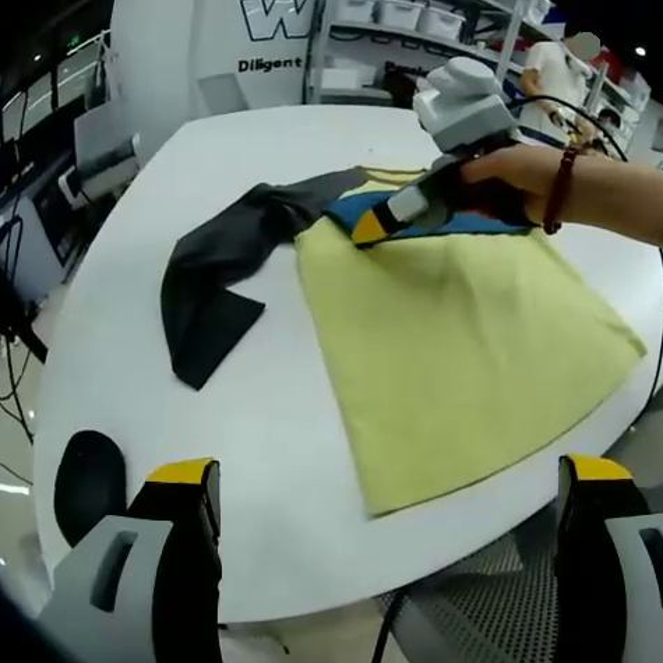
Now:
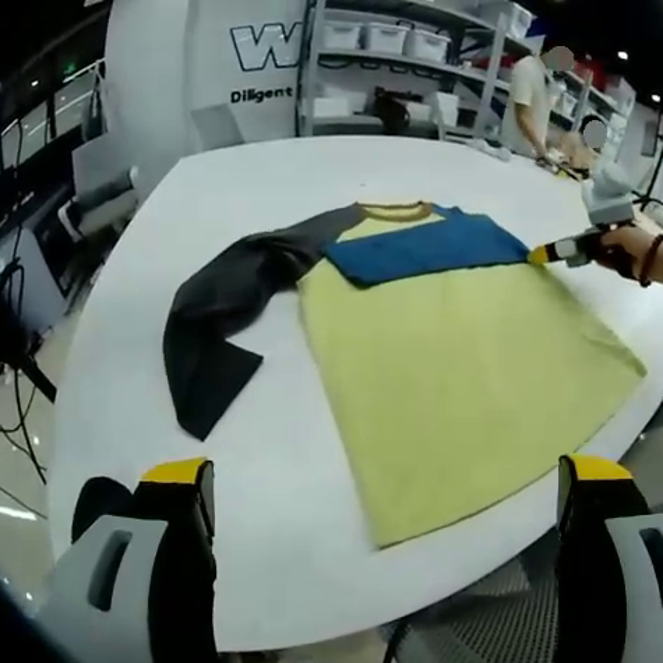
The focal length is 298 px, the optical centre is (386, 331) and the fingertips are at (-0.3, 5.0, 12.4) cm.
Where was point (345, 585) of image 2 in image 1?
[337, 557]
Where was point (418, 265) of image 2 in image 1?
[419, 228]
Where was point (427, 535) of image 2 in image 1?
[422, 504]
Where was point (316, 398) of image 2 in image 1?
[315, 351]
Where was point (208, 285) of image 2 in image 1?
[209, 236]
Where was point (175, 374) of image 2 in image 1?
[172, 323]
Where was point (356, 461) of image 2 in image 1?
[351, 422]
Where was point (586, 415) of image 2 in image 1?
[585, 391]
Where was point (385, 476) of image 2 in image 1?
[379, 440]
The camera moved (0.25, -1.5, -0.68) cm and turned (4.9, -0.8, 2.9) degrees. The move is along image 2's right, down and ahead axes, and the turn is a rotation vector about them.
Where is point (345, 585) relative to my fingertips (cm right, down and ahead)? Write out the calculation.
Same point in image 1: (337, 557)
Lens distortion: too large to triangulate
Depth ≈ 12.9 cm
Right of the camera ≈ -2.5 cm
Down from the camera ≈ 15.4 cm
Offset = (right, down, depth) − fingertips = (-2.5, 15.4, 12.9) − (-0.3, 5.0, 12.4) = (-2.2, 10.4, 0.5) cm
Is that point where the fingertips would close? no
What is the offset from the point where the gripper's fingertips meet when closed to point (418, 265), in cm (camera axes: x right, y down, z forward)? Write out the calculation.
Same point in image 1: (419, 228)
Lens distortion: too large to triangulate
Depth ≈ 34.5 cm
Right of the camera = (x − centre x) × depth ÷ focal length = (418 − 386) × 34.5 ÷ 298 = 3.7 cm
Down from the camera = (y − centre y) × depth ÷ focal length = (265 − 331) × 34.5 ÷ 298 = -7.6 cm
Offset = (right, down, depth) − fingertips = (3.7, -7.6, 34.5) − (-0.3, 5.0, 12.4) = (4.0, -12.6, 22.1) cm
Is that point where the fingertips would close? no
